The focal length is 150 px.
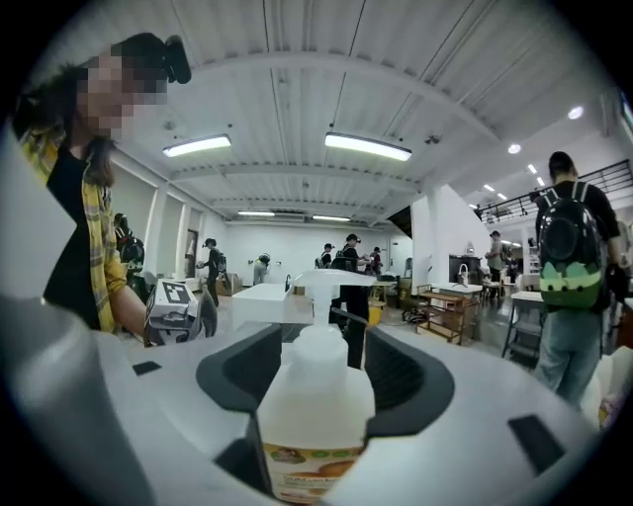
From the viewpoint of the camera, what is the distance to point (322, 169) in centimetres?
276.4

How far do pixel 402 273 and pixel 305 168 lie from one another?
4.900 m

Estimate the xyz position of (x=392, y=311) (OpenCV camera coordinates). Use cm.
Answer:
(175.8, 139.3, 331.8)

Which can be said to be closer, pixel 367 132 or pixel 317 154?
pixel 367 132

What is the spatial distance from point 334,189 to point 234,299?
3.340 metres

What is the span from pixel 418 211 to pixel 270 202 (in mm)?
4257

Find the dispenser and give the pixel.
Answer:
[316,390]

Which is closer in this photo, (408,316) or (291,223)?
(408,316)

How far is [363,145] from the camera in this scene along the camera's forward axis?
1.701 metres

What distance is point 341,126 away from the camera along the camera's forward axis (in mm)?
1714

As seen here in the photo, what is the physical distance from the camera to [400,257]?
524.7 cm

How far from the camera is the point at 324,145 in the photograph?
2157 millimetres

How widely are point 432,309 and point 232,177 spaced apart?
4.818 meters

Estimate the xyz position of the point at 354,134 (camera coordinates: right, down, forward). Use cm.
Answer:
(51.8, -180.9, 186.3)

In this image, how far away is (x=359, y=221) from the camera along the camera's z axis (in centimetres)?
522.9

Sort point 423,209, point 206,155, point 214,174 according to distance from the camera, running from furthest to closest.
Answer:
point 423,209 → point 214,174 → point 206,155

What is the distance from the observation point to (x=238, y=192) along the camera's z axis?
3.766 meters

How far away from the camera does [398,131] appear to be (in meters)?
1.671
